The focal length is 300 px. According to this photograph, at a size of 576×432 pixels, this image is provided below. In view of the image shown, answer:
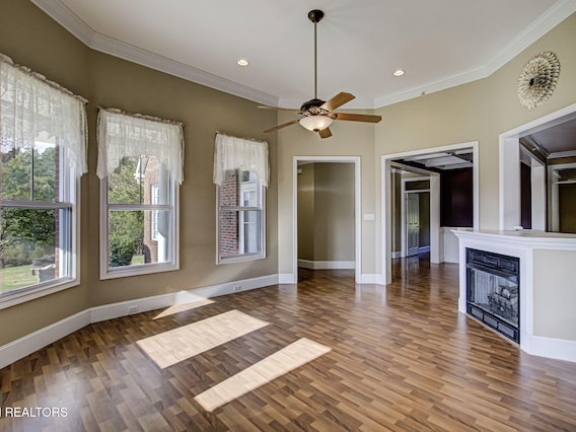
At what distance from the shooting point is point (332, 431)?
5.83 ft

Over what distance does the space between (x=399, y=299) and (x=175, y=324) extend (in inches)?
123

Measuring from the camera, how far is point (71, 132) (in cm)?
322

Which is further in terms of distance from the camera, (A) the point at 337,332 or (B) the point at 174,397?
(A) the point at 337,332

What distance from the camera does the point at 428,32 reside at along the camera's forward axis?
3.36 metres

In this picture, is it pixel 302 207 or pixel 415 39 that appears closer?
pixel 415 39

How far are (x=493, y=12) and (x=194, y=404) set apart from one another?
4.41 metres

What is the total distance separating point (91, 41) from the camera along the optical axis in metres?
3.56

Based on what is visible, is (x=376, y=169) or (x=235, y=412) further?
(x=376, y=169)

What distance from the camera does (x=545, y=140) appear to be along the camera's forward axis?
5.71 metres

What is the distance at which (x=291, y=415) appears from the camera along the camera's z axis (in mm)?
1941

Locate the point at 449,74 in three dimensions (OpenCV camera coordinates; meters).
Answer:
(2.39, -2.09, 4.37)

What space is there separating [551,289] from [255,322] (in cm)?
299

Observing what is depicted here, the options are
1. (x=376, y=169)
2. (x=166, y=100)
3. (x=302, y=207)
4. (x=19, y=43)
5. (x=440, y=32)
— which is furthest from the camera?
(x=302, y=207)

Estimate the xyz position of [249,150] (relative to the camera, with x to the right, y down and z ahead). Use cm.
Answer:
(-62, -108, 505)

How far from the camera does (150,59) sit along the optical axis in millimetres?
3986

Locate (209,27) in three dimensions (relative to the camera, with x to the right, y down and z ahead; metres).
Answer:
(-0.86, -2.07, 3.37)

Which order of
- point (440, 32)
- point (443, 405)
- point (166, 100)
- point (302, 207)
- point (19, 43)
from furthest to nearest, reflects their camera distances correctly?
point (302, 207) → point (166, 100) → point (440, 32) → point (19, 43) → point (443, 405)

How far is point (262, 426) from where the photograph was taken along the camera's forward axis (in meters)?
1.85

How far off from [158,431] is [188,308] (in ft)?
7.91

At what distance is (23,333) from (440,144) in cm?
555

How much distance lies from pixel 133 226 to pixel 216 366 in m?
2.28

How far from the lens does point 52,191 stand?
3217 millimetres
